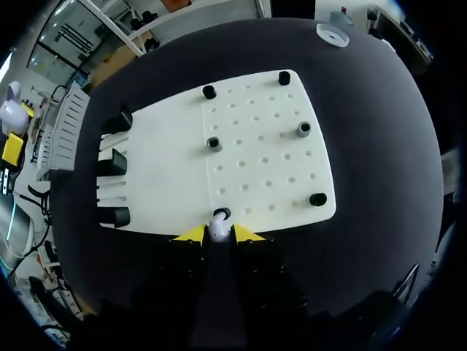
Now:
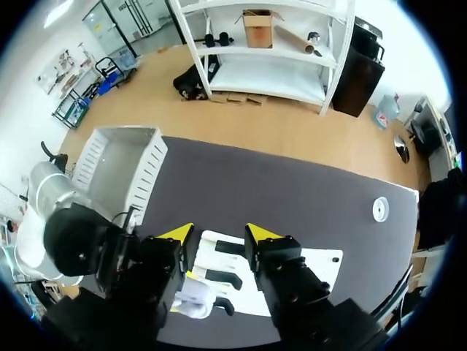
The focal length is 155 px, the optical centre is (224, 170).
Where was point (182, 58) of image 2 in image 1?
[127, 55]
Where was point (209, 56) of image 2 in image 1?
[147, 41]
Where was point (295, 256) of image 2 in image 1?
on the gripper
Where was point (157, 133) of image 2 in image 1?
[75, 84]
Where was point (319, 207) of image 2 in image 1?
[221, 44]
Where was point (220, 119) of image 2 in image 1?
hidden
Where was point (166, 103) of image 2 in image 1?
hidden
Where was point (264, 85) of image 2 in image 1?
hidden
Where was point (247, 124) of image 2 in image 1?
hidden
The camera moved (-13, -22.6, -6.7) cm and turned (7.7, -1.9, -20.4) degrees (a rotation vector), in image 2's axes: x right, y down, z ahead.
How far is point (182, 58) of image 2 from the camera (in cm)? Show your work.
In image 1: (127, 55)
Lens distortion: too large to triangulate
Estimated depth ~ 203.2 cm
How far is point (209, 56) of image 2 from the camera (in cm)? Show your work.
In image 1: (147, 41)
Lens distortion: too large to triangulate
Estimated depth ~ 145.1 cm
